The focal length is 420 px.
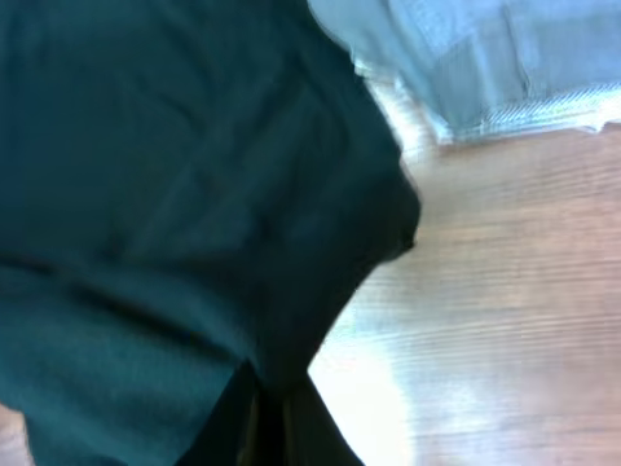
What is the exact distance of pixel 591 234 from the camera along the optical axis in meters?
0.312

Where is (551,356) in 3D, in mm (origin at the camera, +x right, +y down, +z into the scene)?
(180, 93, 332)

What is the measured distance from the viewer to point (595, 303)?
12.60 inches

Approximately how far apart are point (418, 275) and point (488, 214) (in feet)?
0.223

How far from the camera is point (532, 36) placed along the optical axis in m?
0.206

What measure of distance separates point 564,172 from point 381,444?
261mm

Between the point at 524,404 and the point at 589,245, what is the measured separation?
13.1 centimetres

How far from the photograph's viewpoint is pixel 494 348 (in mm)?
338

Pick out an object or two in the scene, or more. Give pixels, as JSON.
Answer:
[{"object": "dark cloth", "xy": [118, 194]}]

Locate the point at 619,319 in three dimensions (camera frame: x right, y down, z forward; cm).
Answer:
(21.8, 6.1, 31.9)

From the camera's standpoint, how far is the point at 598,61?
0.214 meters

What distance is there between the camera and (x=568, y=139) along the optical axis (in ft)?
0.998

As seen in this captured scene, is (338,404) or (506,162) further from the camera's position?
(338,404)

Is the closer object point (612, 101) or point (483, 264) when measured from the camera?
point (612, 101)

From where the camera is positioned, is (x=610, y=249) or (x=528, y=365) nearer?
(x=610, y=249)

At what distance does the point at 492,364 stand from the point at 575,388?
0.059 meters

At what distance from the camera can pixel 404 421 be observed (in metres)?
0.363

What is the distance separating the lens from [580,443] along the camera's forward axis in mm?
339
